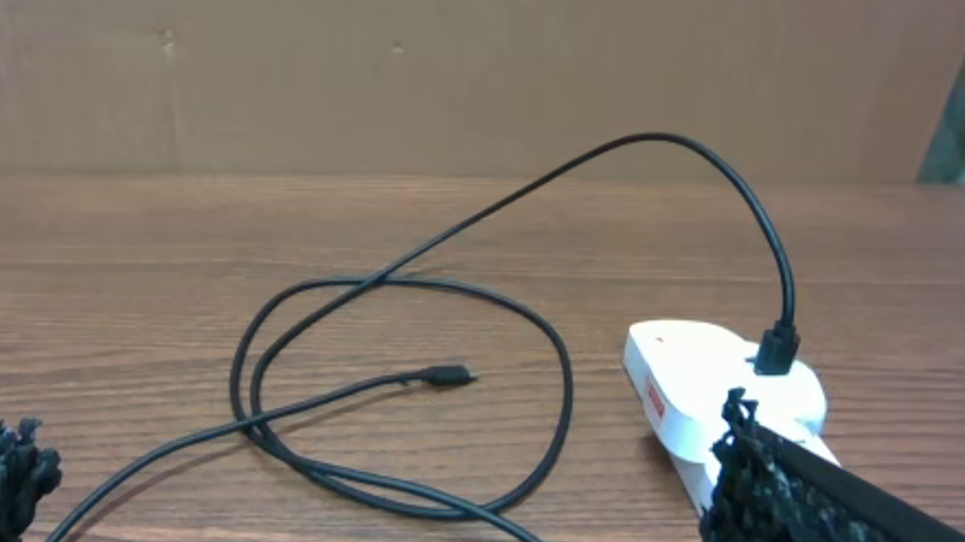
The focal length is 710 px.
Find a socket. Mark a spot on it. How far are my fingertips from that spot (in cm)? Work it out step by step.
Where the fingertips would meet: at (377, 460), depth ≈ 9.5 cm
Socket: at (711, 382), depth ≈ 30.6 cm
Forward = object depth - fingertip depth = 30.6 - 9.5 = 21.1 cm
Right of the fingertips ≈ 14.4 cm
Down from the fingertips ≈ 4.4 cm
Total distance = √(forward² + right² + down²) = √(21.1² + 14.4² + 4.4²) = 25.9 cm
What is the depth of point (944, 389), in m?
0.380
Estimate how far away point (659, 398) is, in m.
0.312
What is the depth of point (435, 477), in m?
0.326
